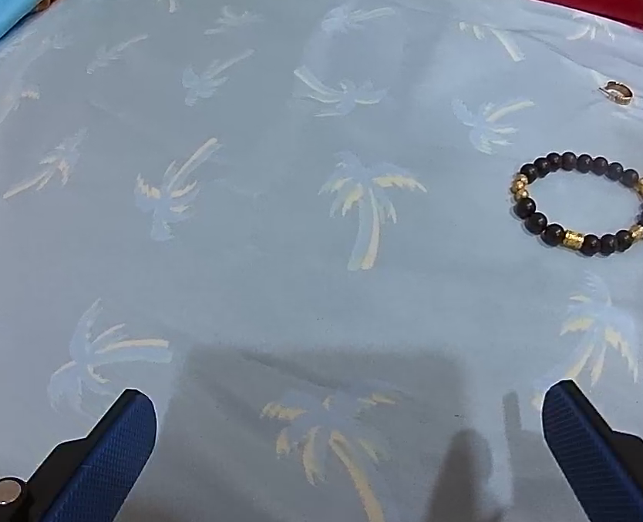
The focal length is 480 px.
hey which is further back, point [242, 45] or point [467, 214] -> Point [242, 45].
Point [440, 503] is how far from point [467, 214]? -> 4.3 inches.
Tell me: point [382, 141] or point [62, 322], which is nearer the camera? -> Point [62, 322].
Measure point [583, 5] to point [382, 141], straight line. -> 9.2 inches.
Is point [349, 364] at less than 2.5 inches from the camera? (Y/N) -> N.
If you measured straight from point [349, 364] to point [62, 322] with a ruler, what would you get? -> 4.5 inches.
